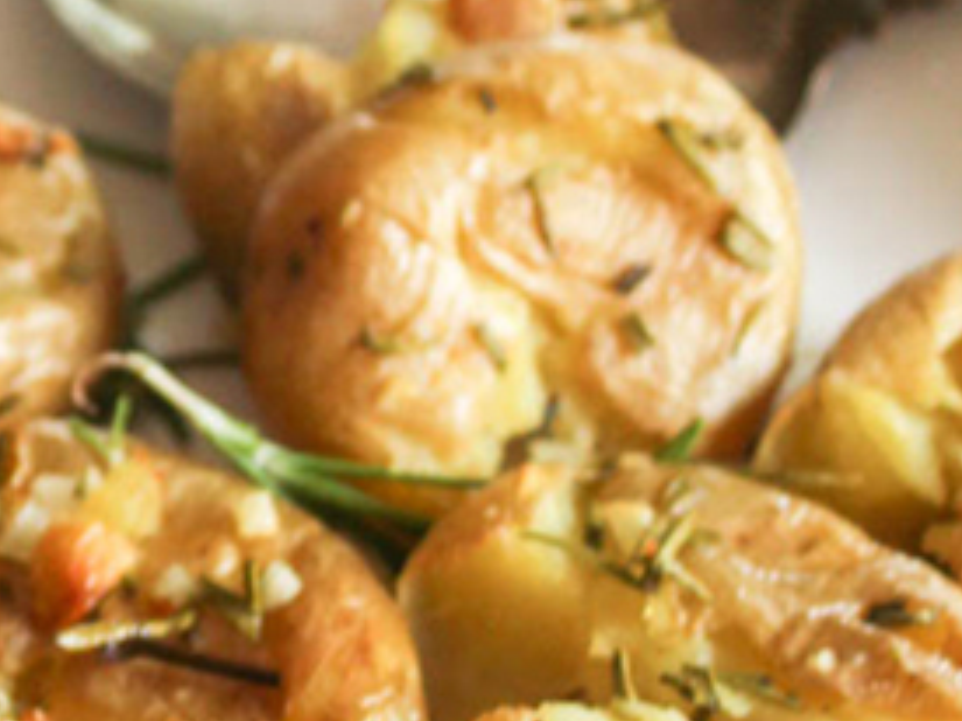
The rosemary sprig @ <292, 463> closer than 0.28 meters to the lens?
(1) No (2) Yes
(1)
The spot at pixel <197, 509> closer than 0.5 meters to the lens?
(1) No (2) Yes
(2)
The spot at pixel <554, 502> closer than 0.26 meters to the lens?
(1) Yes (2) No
(2)
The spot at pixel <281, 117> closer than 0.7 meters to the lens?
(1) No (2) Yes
(2)
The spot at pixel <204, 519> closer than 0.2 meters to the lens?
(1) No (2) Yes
(1)
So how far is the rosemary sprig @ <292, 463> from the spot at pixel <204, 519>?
0.015 meters
